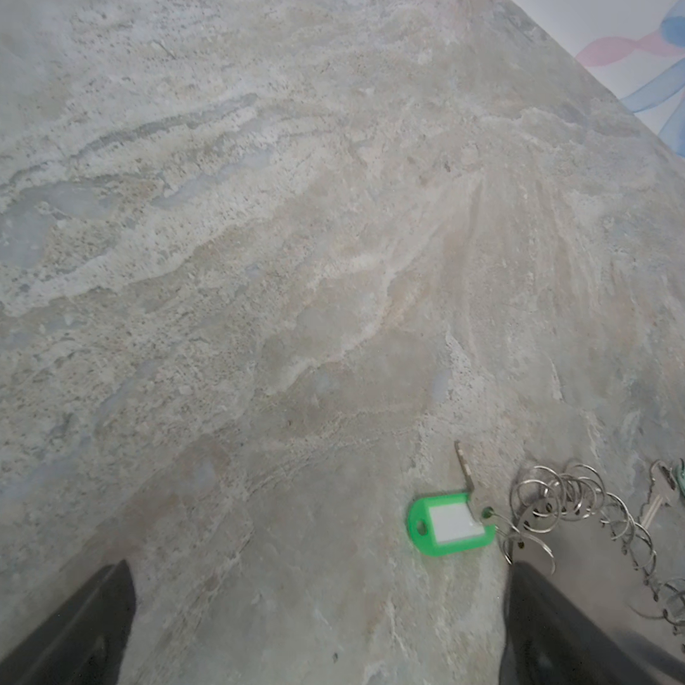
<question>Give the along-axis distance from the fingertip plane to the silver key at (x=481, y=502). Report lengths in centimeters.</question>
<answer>Approx. 8.1 centimeters.</answer>
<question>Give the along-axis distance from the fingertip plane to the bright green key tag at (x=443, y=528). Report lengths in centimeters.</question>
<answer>Approx. 6.6 centimeters.</answer>
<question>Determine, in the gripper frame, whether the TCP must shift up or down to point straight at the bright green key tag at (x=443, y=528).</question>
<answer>Down.</answer>
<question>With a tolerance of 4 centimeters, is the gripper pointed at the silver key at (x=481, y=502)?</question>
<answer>No.</answer>
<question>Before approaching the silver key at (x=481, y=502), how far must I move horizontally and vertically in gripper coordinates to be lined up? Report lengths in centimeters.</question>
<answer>Right: 7.5 centimeters, down: 6.4 centimeters.</answer>
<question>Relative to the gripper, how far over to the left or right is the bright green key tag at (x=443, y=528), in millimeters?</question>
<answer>Right: 53 millimeters.</answer>
